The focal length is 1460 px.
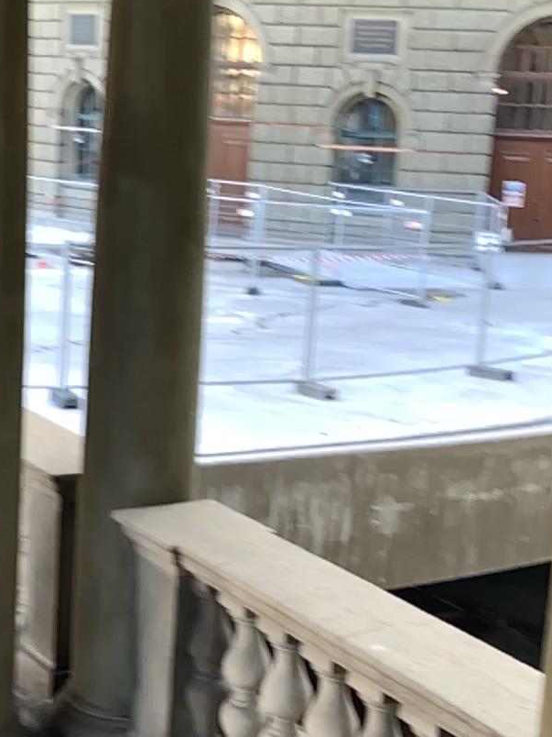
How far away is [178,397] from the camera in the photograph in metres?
4.97

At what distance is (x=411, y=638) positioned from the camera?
387cm

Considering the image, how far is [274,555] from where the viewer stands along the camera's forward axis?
4437mm

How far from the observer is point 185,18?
4.74 metres

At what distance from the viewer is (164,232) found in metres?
4.86

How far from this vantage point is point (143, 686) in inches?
193

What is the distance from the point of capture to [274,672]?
4.35 meters

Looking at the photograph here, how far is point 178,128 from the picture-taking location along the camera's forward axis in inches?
189
